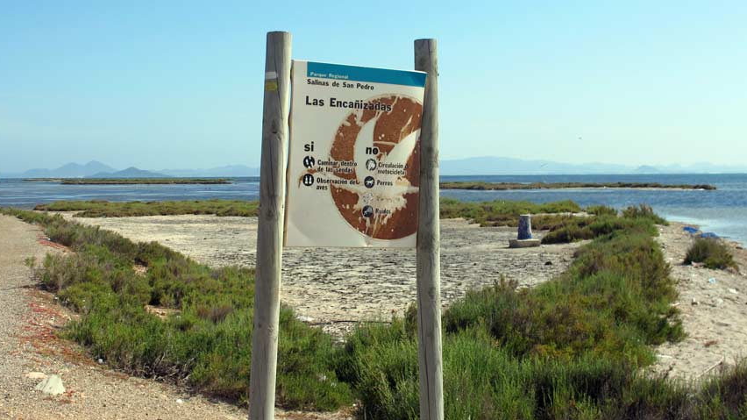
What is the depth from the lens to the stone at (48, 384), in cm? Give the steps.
Edges: (34, 388), (66, 388)
Real span across the view: about 28.3 cm
Apparent span = 66 - 34 = 32 px
Focal length: about 700 px
Depth = focal length * real span / apparent span = 700 * 28.3 / 32 = 619.1 cm
